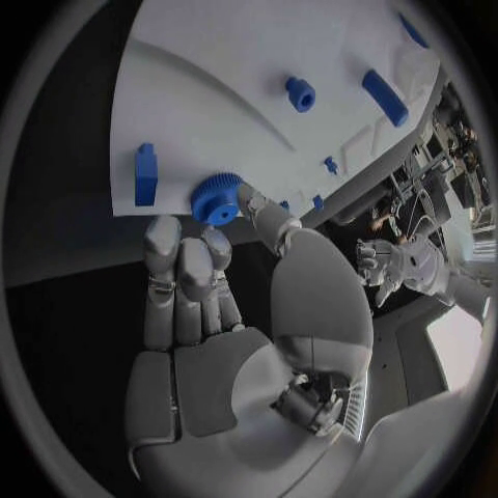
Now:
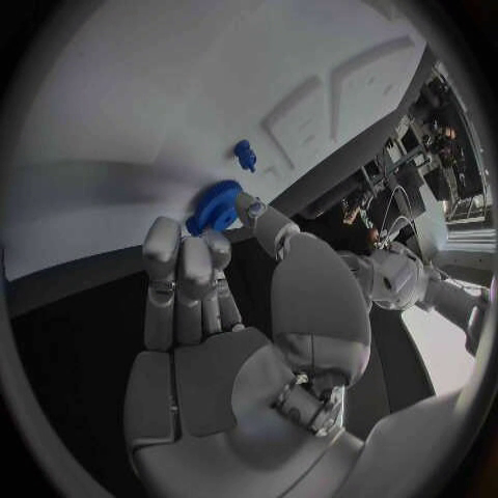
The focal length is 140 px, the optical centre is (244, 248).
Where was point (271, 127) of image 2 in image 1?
[345, 151]
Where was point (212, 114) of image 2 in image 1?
[326, 142]
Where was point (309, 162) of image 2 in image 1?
[355, 170]
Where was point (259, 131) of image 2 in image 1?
[338, 152]
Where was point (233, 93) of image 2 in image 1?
[337, 134]
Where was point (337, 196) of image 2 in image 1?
[367, 203]
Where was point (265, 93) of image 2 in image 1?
[347, 135]
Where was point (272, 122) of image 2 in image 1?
[346, 148]
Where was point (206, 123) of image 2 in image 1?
[322, 145]
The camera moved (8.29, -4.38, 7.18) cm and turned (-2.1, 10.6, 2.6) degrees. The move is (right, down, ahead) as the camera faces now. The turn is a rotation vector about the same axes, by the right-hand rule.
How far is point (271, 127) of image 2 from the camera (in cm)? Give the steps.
Same point in image 1: (345, 151)
Lens distortion: too large to triangulate
Depth ≈ 8.7 cm
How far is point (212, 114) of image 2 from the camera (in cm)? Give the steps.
Same point in image 1: (326, 142)
Lens distortion: too large to triangulate
Depth ≈ 6.5 cm
